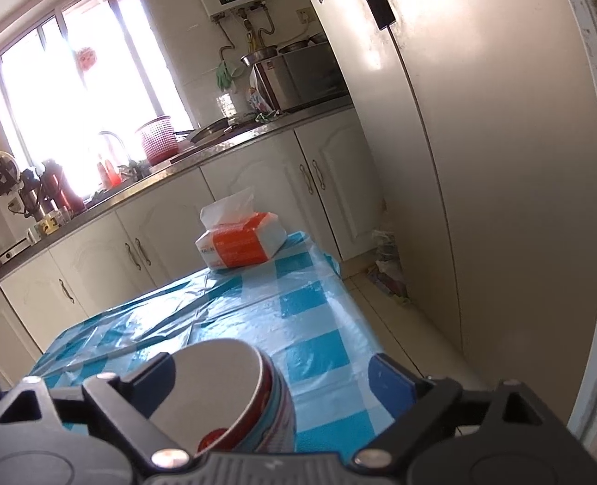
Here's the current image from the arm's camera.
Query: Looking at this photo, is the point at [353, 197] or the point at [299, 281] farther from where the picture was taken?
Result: the point at [353, 197]
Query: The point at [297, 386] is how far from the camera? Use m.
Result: roughly 0.26 m
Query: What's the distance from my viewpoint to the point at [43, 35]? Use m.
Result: roughly 1.40 m
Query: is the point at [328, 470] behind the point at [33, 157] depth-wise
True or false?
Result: false
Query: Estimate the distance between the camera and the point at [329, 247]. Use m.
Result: roughly 1.46 m
